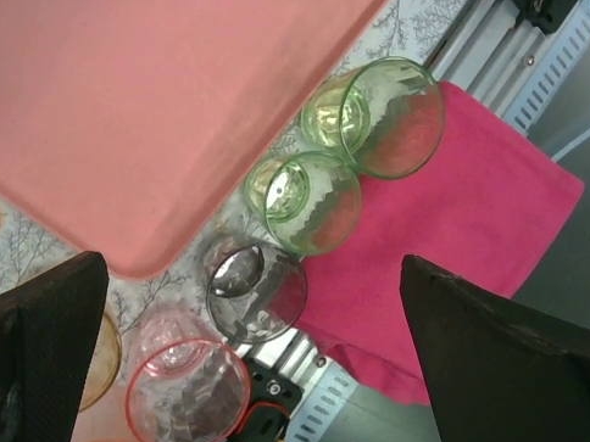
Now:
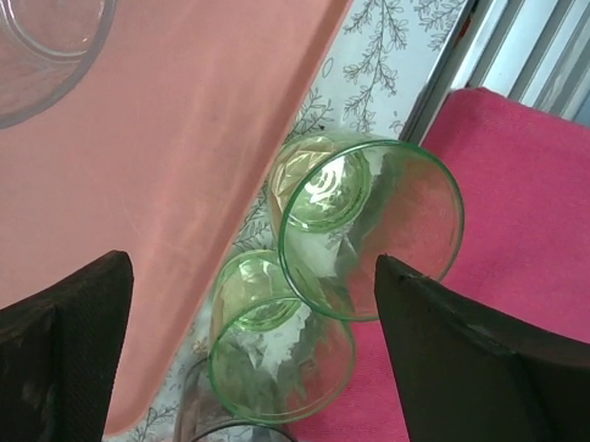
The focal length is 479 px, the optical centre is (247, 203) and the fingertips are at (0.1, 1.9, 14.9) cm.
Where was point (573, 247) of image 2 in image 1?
[488, 200]
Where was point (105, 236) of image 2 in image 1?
[184, 111]
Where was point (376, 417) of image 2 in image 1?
[347, 297]
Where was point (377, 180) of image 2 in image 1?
[376, 125]
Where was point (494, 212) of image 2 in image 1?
[445, 164]
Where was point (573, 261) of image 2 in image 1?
[487, 209]
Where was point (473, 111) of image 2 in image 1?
[445, 92]
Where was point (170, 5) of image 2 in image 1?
out of view
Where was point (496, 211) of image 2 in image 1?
[446, 163]
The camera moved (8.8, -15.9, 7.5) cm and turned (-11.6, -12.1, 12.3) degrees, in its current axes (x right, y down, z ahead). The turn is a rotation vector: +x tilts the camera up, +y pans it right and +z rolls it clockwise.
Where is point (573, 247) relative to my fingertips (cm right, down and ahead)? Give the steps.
In image 1: (488, 200)
Lens distortion: small
Corrected for the turn = (488, 200) rotated by (11.6, 12.1, -12.3) degrees = (625, 20)
Shift in y = 20 - 247 = -227 px
Pixels from centre = 20 - 203 = -183 px
Depth = (focal length * move down - pixels from centre * move ahead) / shift = (479 * (-15.9) - (-183) * 7.5) / (-227) = (-7616.1 - (-1372.5)) / (-227) = -6243.6 / (-227) = 27.5 cm
Right of the camera ≈ 19.0 cm
Down from the camera ≈ 2.6 cm
Offset = (right, down, depth) - fingertips = (19.0, 2.6, 27.5) - (0.1, 1.9, 14.9) = (18.9, 0.7, 12.6) cm
Would the fingertips close on that exact spot? no
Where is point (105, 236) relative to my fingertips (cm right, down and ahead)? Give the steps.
In image 1: (184, 111)
Lens distortion: small
Corrected for the turn = (184, 111) rotated by (11.6, 12.1, -12.3) degrees = (255, 12)
Shift in y = 12 - 236 = -224 px
Pixels from centre = 12 - 203 = -191 px
Depth = (focal length * move down - pixels from centre * move ahead) / shift = (479 * (-15.9) - (-191) * 7.5) / (-224) = (-7616.1 - (-1432.5)) / (-224) = -6183.6 / (-224) = 27.6 cm
Right of the camera = (x - centre x) * depth / focal length = (105 - 247) * 27.6 / 479 = -8.2 cm
Down from the camera = (y - centre y) * depth / focal length = (236 - 203) * 27.6 / 479 = 1.9 cm
Offset = (right, down, depth) - fingertips = (-8.2, 1.9, 27.6) - (0.1, 1.9, 14.9) = (-8.3, 0.0, 12.7) cm
Would the fingertips close on that exact spot? no
